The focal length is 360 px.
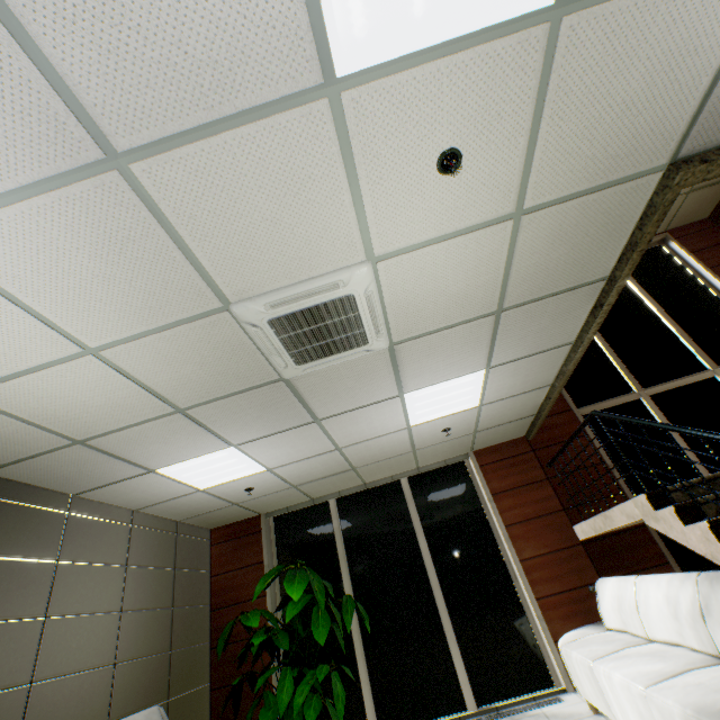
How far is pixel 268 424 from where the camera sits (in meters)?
3.89

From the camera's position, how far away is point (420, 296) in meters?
2.78

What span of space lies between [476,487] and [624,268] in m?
4.51

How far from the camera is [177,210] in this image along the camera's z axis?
183cm

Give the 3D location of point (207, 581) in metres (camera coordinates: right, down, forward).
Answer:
(-2.60, 3.77, 6.14)

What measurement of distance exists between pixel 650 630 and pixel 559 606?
2.13 meters

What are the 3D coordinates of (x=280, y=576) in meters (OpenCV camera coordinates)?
(-1.37, 3.73, 6.20)

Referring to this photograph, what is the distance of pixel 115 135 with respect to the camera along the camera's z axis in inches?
59.7

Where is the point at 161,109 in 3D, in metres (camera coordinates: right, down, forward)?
(-0.82, -1.03, 1.48)

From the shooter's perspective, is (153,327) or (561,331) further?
(561,331)

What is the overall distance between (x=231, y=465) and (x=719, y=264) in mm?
10140

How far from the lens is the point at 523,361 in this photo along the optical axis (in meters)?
4.08

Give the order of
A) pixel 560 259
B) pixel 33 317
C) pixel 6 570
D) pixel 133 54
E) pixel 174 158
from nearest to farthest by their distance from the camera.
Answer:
pixel 133 54 < pixel 174 158 < pixel 33 317 < pixel 560 259 < pixel 6 570

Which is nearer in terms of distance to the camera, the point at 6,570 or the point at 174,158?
the point at 174,158

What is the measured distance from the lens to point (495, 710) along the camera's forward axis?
4715mm

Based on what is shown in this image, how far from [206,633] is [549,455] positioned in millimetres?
6337

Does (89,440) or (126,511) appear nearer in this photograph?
(89,440)

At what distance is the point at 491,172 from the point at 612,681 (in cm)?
399

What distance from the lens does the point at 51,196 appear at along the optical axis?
164 cm

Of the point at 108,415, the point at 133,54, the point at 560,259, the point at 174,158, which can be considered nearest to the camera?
the point at 133,54

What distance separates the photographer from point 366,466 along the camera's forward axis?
19.0 feet

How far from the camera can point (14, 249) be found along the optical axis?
180 centimetres

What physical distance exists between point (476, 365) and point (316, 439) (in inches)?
83.3
